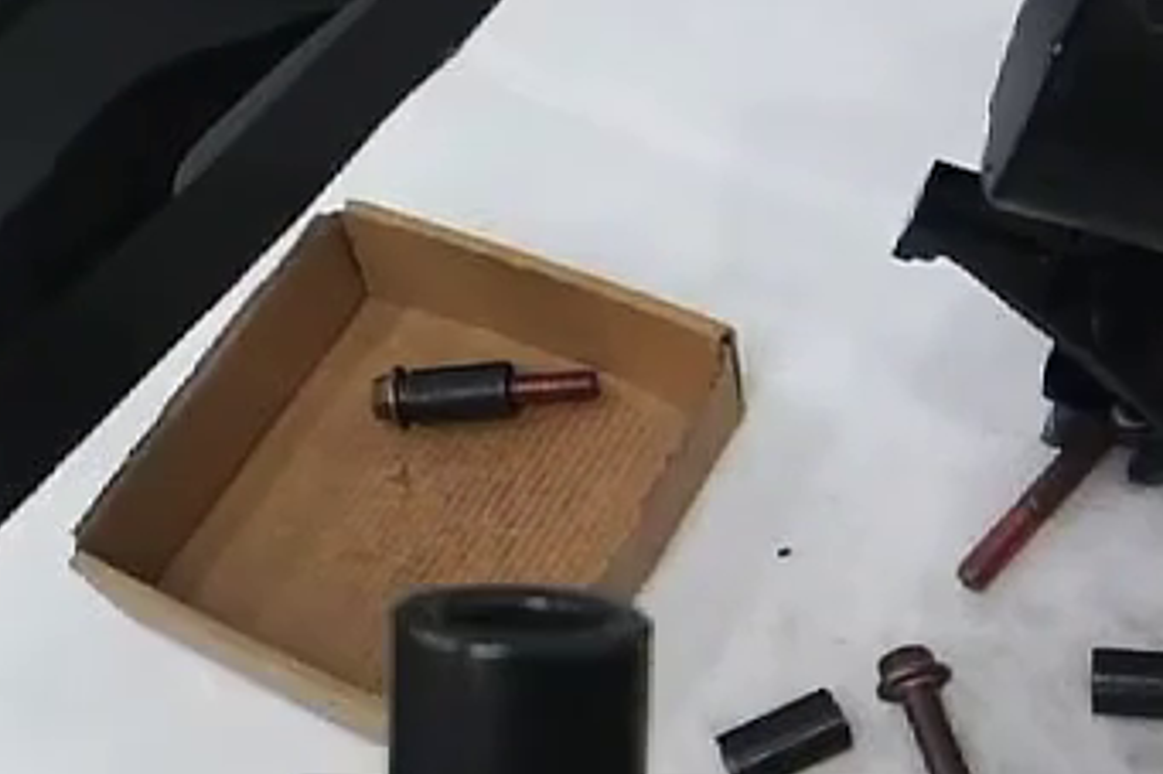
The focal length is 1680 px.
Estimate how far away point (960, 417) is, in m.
0.501
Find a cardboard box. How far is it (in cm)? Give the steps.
Location: (267, 526)
Edges: (281, 691), (536, 259)
Span in the image = √((536 - 281)² + (691 - 259)²) = 502 px
Physical span ≈ 15.5 cm
Depth = focal length · physical span / span in the image = 1680 · 15.5 / 502 = 51.9 cm
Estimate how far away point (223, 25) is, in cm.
113.8
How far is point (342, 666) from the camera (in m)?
0.511
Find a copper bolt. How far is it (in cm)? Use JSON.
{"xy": [1086, 444], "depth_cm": 47.4}
